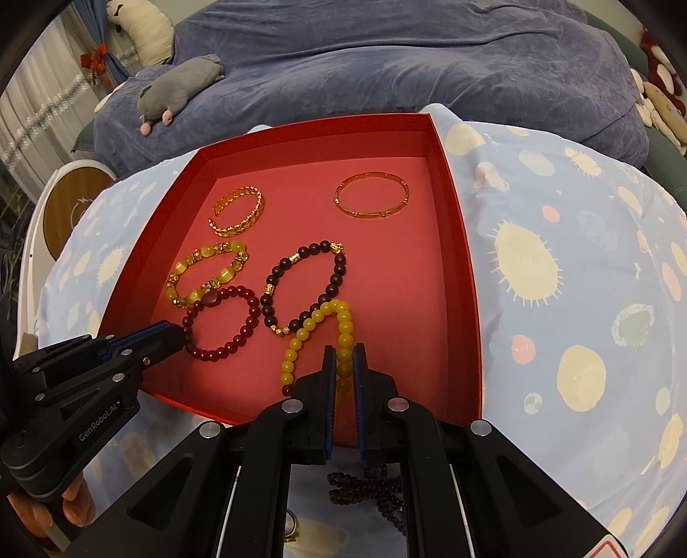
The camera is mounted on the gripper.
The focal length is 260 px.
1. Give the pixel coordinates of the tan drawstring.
not in the image
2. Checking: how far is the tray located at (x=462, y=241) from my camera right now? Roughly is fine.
roughly 12 centimeters
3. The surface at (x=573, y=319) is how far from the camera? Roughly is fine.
roughly 13 centimeters
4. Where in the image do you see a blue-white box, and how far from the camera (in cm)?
no blue-white box in view
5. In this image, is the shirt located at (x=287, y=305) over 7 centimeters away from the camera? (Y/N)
shirt not found
